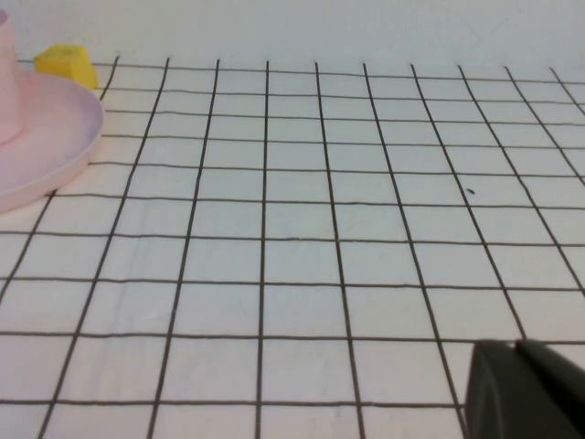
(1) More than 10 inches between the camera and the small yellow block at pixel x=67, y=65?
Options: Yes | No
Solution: Yes
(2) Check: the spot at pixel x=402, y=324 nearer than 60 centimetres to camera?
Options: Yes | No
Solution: Yes
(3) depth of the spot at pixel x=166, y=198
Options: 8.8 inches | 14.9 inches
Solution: 14.9 inches
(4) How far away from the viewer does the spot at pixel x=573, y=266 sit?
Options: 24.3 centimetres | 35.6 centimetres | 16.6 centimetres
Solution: 35.6 centimetres
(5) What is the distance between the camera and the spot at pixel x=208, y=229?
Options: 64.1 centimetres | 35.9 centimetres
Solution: 35.9 centimetres
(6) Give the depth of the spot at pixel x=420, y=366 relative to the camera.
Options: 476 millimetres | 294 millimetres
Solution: 294 millimetres
